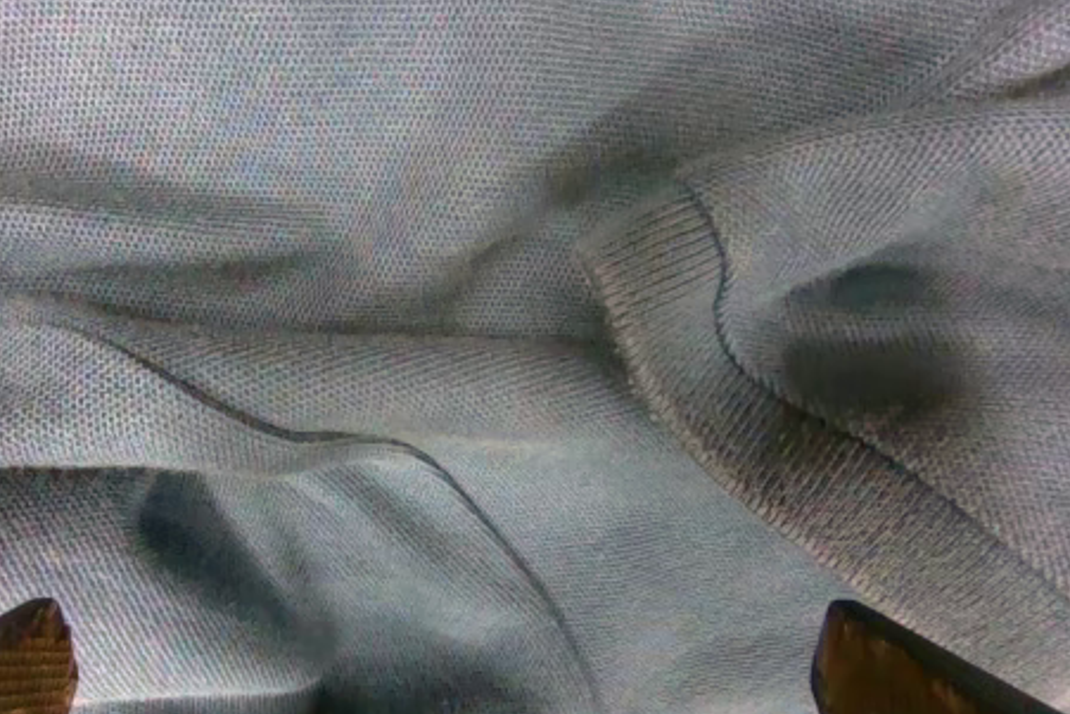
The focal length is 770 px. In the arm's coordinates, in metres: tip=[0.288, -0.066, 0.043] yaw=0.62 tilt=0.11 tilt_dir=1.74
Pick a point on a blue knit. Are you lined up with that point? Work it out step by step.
Blue knit: pixel (473, 345)
Going straight down, the gripper lands at: (432, 447)
Offset right in the image ≈ 0.007 m
Offset up in the image ≈ 0.021 m
Image right, in the arm's axes = (cos(yaw), sin(yaw)) = (cos(0.62), sin(0.62)) = (0.814, 0.581)
Image up, in the arm's axes = (-sin(yaw), cos(yaw)) = (-0.581, 0.814)
Move = offset right × image right + offset up × image up = 0.007 × (0.814, 0.581) + 0.021 × (-0.581, 0.814) = (-0.007, 0.021) m
New position = tip + move = (0.288, -0.066) + (-0.007, 0.021) = (0.281, -0.045) m
Length of the move = √((-0.007)² + 0.021²) = 0.022 m
Lined up (within 0.02 m)? 0.022 ≥ 0.02, so no
